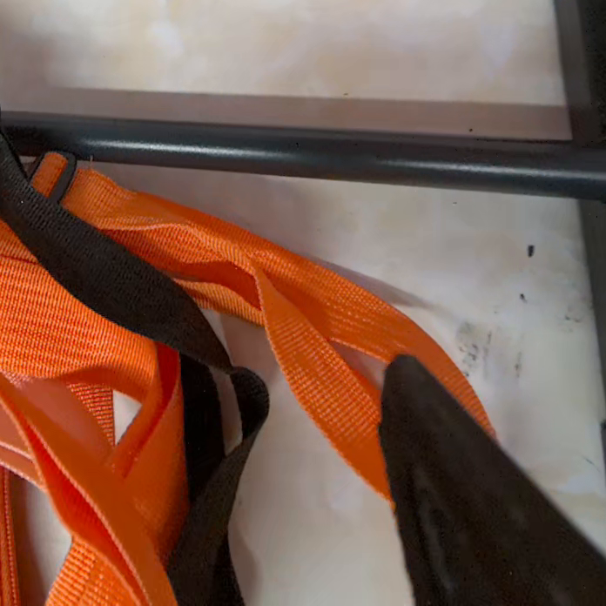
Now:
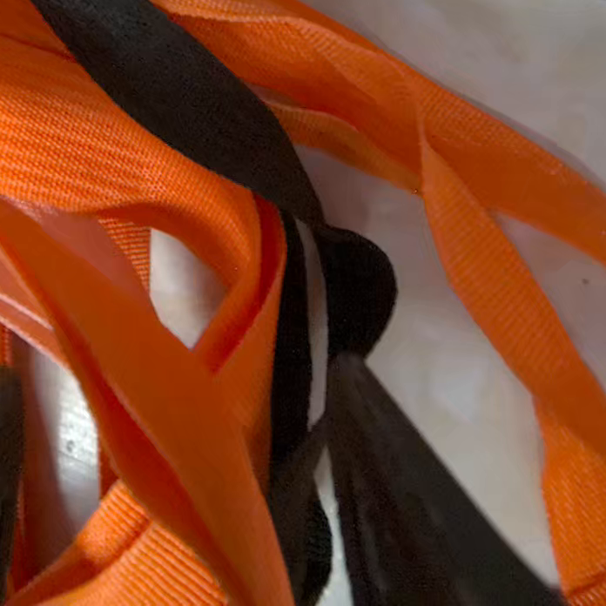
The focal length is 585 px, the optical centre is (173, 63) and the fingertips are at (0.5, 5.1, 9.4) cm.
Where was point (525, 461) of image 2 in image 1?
[402, 552]
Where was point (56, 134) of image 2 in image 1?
[31, 320]
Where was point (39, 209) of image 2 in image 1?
[21, 378]
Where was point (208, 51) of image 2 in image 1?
[131, 251]
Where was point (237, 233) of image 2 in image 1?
[149, 372]
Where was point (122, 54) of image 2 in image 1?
[72, 259]
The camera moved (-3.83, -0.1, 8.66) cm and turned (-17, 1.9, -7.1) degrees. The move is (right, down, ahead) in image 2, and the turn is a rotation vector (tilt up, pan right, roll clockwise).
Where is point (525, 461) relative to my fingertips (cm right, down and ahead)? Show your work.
In image 1: (402, 552)
Lens distortion: small
Corrected for the turn = (402, 552) rotated by (17, -1.9, 7.1) degrees = (302, 325)
Parallax in x = 302 − 525 = -223 px
Pixels from centre = 302 − 173 = 129 px
Depth = (focal length × move right − pixels from centre × move ahead) / parallax = (585 × (-3.83) − 129 × 8.66) / (-223) = (-2240.55 − 1117.14) / (-223) = -3357.69 / (-223) = 15.1 cm
Right of the camera ≈ 9.1 cm
Down from the camera ≈ 9.6 cm
From the fingertips = (right, down, depth) − fingertips = (9.1, 9.6, 15.1) − (0.5, 5.1, 9.4) = (8.6, 4.5, 5.7) cm
Would closing now pinch that exact spot? no
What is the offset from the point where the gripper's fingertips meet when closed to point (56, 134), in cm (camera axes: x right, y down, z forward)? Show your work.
In image 1: (31, 320)
Lens distortion: small
Corrected for the turn = (31, 320) rotated by (17, -1.9, 7.1) degrees = (3, 115)
Parallax in x = 3 − 56 = -53 px
Pixels from centre = 3 − 173 = -170 px
Depth = (focal length × move right − pixels from centre × move ahead) / parallax = (585 × (-3.83) − (-170) × 8.66) / (-53) = (-2240.55 − (-1472.2)) / (-53) = -768.35 / (-53) = 14.5 cm
Right of the camera ≈ -2.9 cm
Down from the camera ≈ 1.6 cm
From the fingertips = (right, down, depth) − fingertips = (-2.9, 1.6, 14.5) − (0.5, 5.1, 9.4) = (-3.4, -3.5, 5.1) cm
Would closing now pinch that exact spot? no
